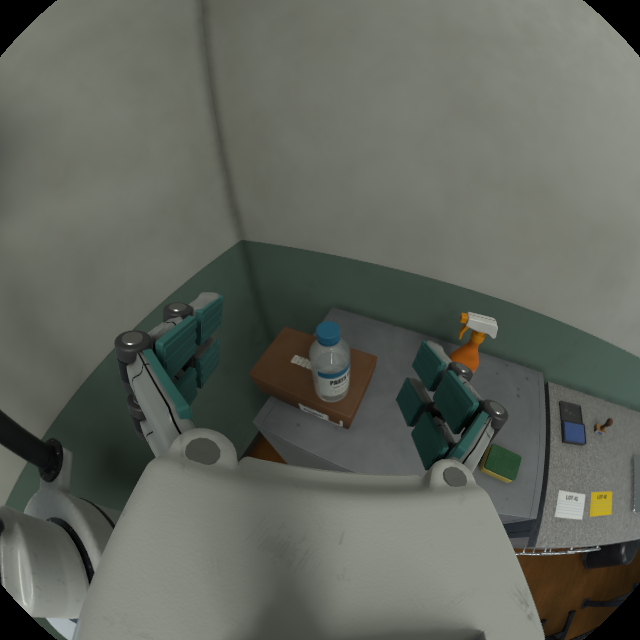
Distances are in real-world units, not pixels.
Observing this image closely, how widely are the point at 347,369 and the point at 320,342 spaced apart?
83 millimetres

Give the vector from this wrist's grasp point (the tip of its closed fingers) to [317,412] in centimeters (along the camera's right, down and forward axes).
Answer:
(-0.5, 18.8, 39.0)

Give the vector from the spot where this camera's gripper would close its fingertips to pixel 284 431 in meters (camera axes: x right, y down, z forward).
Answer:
(-0.082, 0.240, 0.391)

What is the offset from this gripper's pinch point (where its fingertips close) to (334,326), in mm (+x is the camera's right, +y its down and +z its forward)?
(24, -10, 247)

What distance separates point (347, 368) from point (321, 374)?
4.8 centimetres

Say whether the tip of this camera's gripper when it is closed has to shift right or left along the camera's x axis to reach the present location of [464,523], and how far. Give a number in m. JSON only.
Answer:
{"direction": "right", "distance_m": 0.032}

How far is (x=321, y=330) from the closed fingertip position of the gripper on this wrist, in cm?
24.3

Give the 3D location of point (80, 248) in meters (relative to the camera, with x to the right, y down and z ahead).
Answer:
(-0.518, -0.155, 0.346)

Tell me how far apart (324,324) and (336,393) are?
153mm

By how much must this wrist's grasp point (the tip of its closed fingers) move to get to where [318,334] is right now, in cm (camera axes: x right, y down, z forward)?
(-0.1, 0.2, 23.8)

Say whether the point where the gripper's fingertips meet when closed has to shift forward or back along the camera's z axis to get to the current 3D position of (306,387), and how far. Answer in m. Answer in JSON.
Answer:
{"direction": "forward", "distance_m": 0.381}

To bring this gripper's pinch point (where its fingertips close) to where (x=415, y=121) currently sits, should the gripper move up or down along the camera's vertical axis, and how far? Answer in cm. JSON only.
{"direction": "up", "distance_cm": 41.2}

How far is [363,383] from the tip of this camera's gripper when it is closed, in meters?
0.406

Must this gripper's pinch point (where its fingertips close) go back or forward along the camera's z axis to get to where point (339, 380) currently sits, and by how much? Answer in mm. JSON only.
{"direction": "forward", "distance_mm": 290}

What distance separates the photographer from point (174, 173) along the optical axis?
498 mm

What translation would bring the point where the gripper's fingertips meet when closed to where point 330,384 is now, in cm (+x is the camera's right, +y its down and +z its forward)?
(2.0, 9.6, 29.4)

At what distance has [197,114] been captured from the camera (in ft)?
1.523

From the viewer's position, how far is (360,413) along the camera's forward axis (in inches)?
22.02

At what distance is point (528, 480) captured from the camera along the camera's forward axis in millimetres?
357

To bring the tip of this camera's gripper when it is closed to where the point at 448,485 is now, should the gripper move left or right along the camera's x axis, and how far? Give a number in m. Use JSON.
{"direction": "right", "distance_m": 0.033}
